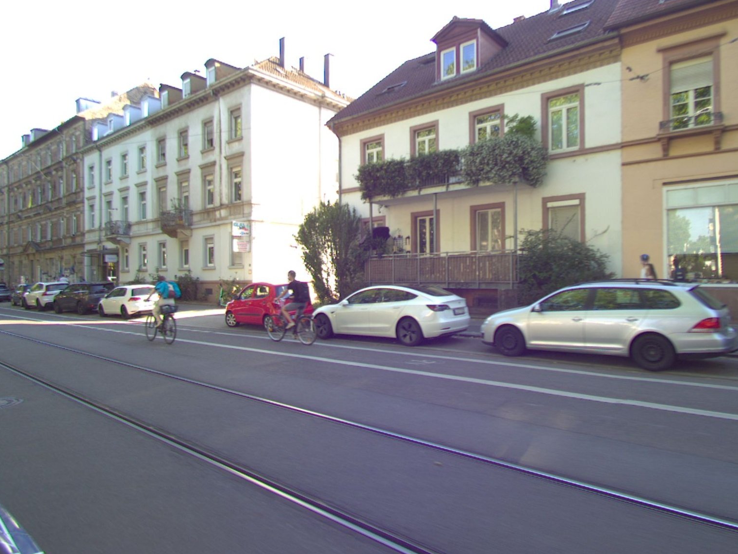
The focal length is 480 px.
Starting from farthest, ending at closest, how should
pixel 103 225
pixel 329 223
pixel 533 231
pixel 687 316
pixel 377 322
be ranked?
1. pixel 103 225
2. pixel 329 223
3. pixel 533 231
4. pixel 377 322
5. pixel 687 316

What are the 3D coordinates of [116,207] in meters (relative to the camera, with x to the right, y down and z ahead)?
(-19.42, -5.19, 37.65)

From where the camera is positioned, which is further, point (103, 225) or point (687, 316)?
point (103, 225)

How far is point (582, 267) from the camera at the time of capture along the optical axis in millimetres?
13488

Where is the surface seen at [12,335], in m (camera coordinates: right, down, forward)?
(-10.49, 1.68, 14.49)

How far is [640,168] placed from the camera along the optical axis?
1380cm

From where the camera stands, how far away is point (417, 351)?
435 inches

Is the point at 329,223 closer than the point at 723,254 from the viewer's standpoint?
No

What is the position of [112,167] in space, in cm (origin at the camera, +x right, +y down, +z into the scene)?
(-1996, -829, 3810)

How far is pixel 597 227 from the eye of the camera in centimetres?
1460

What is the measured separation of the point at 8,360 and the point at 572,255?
45.4ft

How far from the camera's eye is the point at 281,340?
1250 cm

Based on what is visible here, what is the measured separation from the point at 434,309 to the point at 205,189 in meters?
22.4

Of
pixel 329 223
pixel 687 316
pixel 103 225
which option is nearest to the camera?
pixel 687 316

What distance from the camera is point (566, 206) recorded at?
50.1 ft

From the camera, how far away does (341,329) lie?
1274cm

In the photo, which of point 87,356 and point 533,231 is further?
point 533,231

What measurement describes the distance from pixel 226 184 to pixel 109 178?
57.5 feet

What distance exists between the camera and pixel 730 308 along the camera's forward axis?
785cm

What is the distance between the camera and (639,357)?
8.17 meters

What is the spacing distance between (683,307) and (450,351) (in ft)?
14.9

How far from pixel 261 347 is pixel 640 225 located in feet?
36.4

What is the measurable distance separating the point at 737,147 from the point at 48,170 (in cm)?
5461
